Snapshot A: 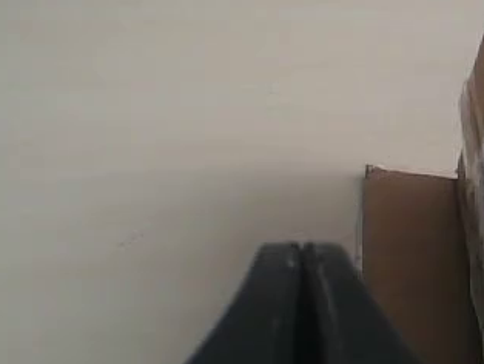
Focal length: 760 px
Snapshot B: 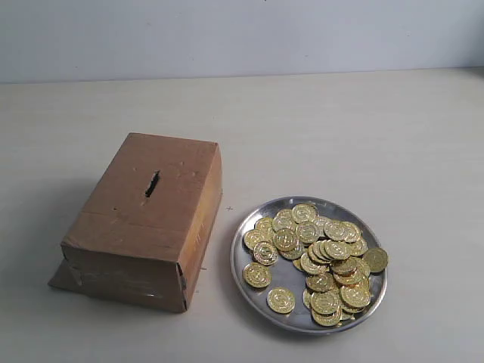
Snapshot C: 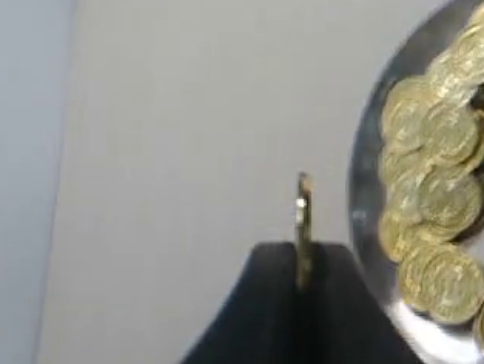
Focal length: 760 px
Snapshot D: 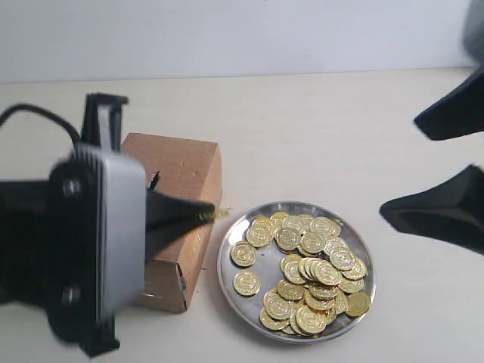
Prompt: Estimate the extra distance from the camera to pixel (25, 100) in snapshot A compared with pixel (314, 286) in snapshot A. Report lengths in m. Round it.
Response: 0.37 m

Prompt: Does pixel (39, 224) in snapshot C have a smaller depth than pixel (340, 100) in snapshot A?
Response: nope

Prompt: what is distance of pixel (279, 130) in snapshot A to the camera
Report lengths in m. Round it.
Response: 0.45 m

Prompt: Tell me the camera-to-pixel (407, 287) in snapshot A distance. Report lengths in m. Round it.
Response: 0.36 m

